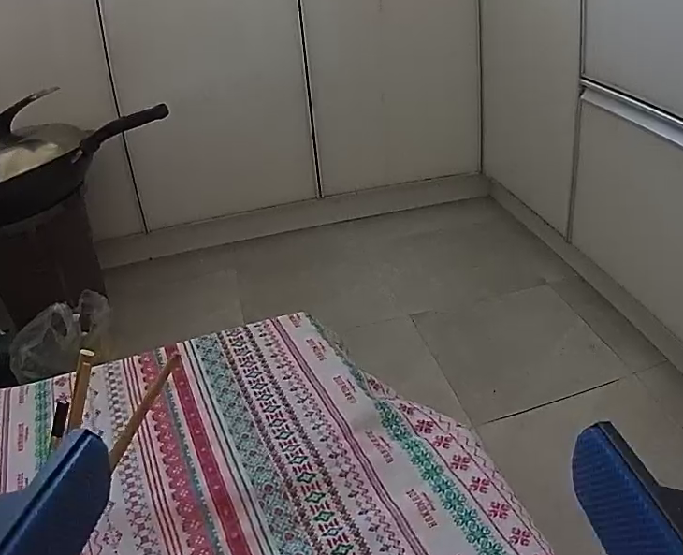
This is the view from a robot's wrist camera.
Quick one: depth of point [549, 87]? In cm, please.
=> I'd say 99.9 cm.
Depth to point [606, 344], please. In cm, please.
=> Roughly 93.8 cm from the viewpoint.
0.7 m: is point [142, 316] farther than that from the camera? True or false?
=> True.
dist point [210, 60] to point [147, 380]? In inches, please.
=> I'd say 30.7 in.
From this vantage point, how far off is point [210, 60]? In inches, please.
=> The camera is 43.4 in from point [210, 60].
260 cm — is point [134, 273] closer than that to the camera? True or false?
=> True.
